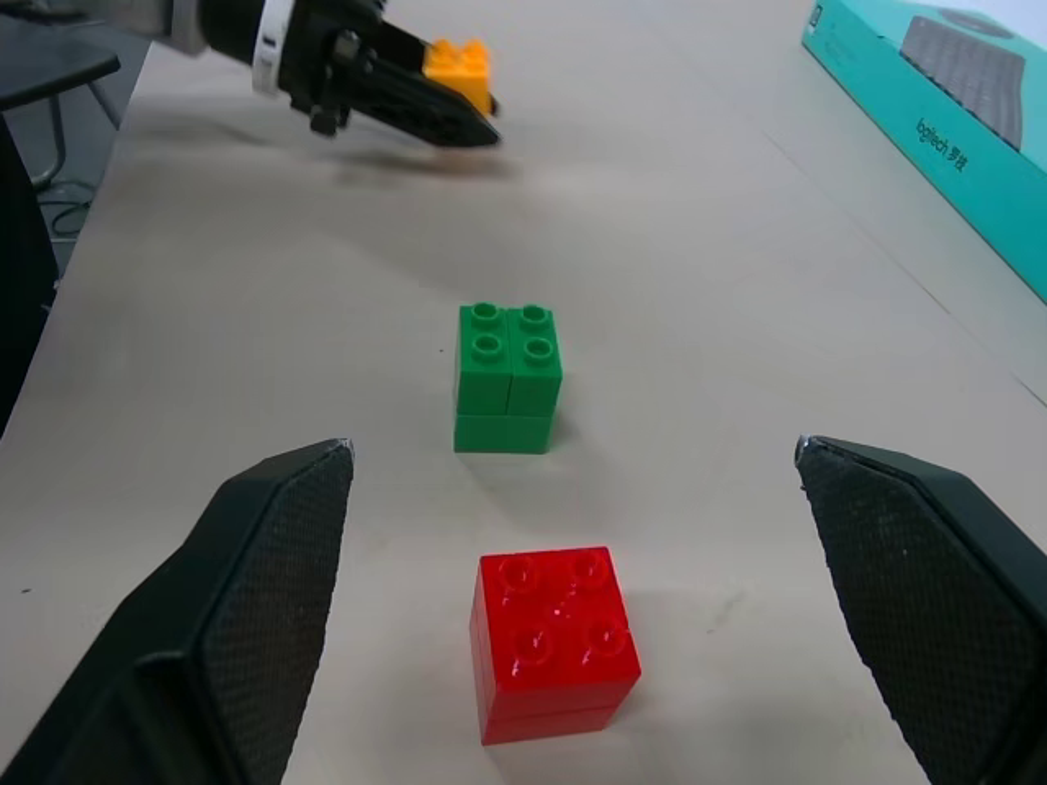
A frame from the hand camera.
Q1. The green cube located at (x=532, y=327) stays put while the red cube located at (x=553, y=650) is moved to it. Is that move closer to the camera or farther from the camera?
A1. Farther

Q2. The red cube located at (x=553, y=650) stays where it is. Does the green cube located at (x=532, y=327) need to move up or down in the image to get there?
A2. Down

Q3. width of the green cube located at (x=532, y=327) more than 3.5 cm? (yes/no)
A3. No

